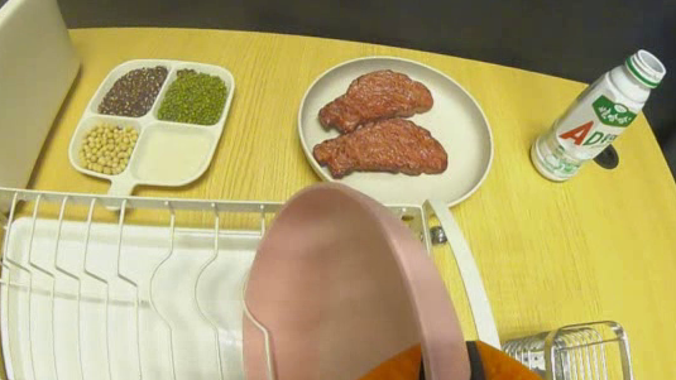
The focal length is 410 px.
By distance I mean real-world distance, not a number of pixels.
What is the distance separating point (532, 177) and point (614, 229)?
0.12 metres

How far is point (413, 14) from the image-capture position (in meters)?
0.47

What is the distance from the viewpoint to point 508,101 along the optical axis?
1.596ft

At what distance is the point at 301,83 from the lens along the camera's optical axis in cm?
44.3

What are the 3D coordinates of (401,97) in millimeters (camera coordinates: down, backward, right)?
(-111, -422, 63)

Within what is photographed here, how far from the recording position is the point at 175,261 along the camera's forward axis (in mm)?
317

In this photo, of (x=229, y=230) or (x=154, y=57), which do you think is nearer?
(x=229, y=230)

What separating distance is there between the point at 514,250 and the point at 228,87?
0.34 meters

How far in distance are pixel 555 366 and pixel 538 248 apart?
0.573 feet

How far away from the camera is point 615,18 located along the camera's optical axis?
0.43 m

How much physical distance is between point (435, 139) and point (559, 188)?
0.529ft

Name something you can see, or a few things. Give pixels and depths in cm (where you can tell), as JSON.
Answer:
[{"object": "white wire dish rack", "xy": [62, 321]}, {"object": "small bottle", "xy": [595, 118], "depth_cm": 32.6}, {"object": "small wire basket", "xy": [590, 357]}, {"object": "wooden table", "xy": [566, 246], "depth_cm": 37.4}, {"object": "pink plate", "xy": [340, 309], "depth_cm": 21.0}]

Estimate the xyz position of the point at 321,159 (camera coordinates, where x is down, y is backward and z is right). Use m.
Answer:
(-0.030, -0.368, -0.015)

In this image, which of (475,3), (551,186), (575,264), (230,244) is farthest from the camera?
(475,3)

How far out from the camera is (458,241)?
244 millimetres

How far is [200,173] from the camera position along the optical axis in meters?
0.35

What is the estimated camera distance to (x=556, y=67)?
21.23 inches

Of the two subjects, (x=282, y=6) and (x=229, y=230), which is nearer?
(x=229, y=230)
